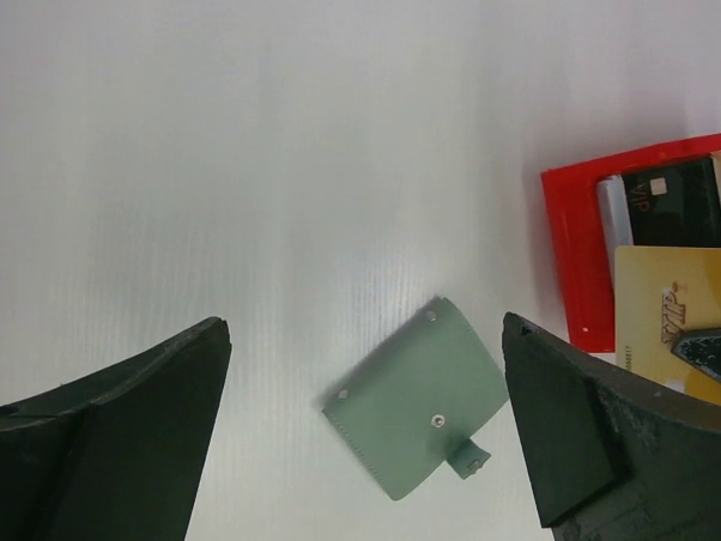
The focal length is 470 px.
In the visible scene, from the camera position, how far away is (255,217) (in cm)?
26.4

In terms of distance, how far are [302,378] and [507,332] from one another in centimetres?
16.0

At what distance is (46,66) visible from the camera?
231mm

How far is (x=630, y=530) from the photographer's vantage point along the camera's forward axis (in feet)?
0.250

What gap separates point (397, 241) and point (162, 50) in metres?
0.168

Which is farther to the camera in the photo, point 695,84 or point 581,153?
point 695,84

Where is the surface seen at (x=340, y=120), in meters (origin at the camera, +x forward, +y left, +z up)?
(0.278, 0.012, 0.090)

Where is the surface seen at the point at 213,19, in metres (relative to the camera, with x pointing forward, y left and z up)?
(0.255, 0.081, 0.139)

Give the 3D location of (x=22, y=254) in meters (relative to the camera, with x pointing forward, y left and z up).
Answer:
(0.230, 0.168, 0.008)

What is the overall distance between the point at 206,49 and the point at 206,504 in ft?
0.826

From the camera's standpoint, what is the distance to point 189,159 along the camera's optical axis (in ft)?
0.829

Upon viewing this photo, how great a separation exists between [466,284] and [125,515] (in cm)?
25.0

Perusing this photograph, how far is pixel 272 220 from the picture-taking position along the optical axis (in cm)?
26.7

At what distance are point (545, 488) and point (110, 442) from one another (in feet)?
0.314

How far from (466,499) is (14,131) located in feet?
1.106

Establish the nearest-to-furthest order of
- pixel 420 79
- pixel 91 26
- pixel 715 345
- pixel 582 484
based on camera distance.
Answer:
pixel 582 484 < pixel 715 345 < pixel 91 26 < pixel 420 79

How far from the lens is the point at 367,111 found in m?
0.283

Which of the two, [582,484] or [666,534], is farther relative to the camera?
[582,484]

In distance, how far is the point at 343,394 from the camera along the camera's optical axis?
0.276 meters

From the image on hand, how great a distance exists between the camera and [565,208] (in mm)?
298

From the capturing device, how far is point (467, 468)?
0.276 meters

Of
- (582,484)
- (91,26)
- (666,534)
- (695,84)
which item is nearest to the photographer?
(666,534)

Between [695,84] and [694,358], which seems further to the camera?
[695,84]
